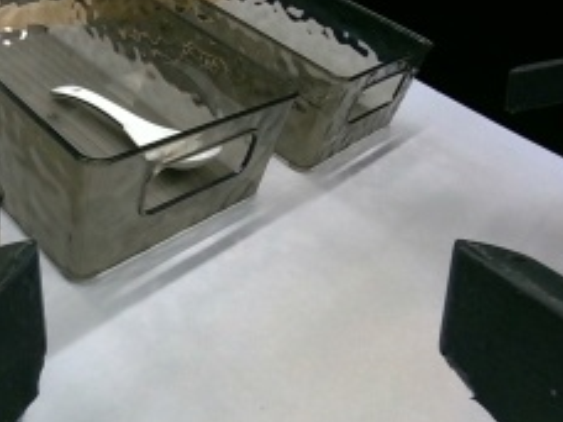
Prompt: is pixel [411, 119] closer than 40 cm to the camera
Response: No.

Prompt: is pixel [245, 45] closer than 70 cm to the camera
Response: Yes.

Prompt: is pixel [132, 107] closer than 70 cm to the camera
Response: Yes.

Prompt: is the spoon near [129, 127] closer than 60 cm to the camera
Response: Yes.

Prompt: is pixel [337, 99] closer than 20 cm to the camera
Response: No.

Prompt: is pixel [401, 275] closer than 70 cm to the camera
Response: Yes.

